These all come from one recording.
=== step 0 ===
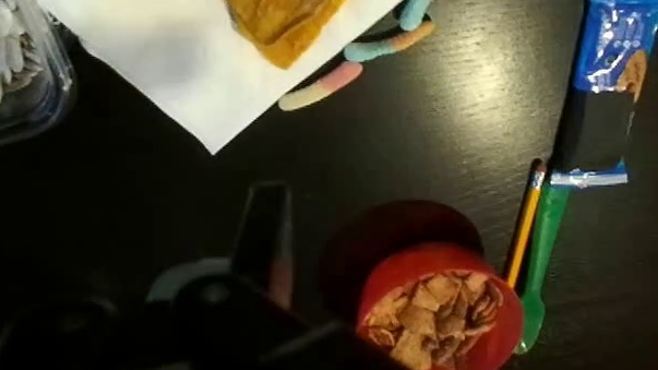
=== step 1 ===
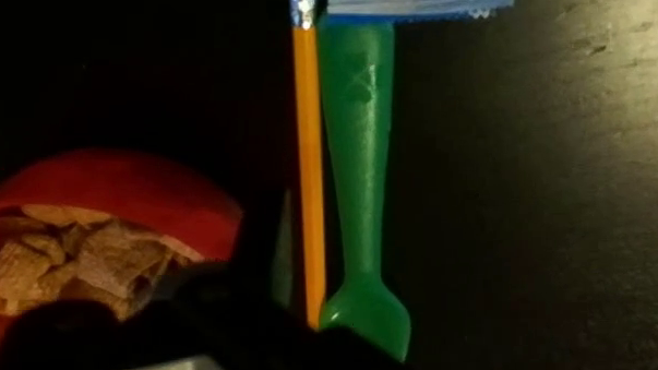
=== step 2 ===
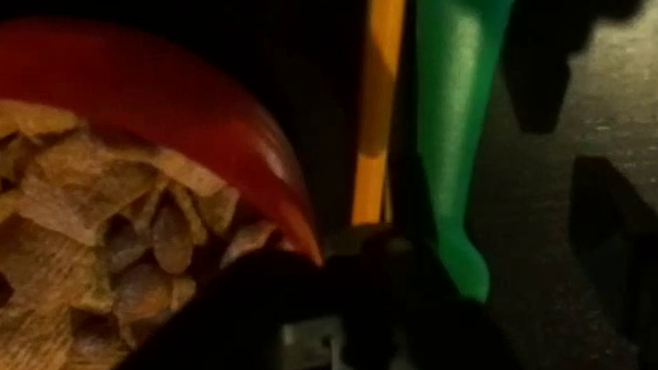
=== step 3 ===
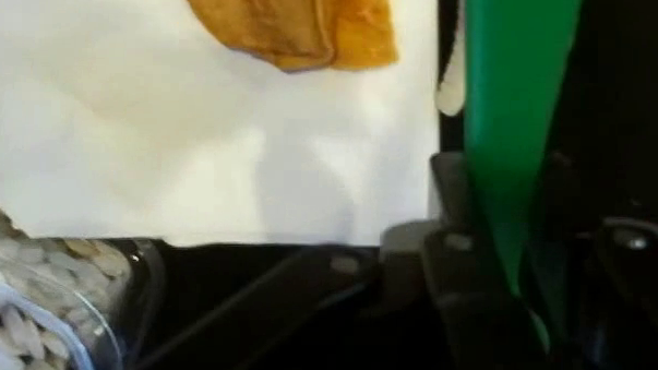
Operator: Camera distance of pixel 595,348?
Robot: 12.8 cm
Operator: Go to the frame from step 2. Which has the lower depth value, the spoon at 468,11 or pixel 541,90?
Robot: the spoon at 468,11
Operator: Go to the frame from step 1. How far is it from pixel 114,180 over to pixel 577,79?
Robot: 14.8 cm
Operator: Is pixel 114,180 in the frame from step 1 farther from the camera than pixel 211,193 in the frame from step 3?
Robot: no
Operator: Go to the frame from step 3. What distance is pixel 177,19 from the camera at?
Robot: 28.4 cm
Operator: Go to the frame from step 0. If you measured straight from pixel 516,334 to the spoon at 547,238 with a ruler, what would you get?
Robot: 7.2 cm
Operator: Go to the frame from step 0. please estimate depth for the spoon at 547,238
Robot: 58.3 cm
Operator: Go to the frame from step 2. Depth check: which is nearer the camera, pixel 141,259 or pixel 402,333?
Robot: pixel 402,333
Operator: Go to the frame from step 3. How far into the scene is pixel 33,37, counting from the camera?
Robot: 29.6 cm
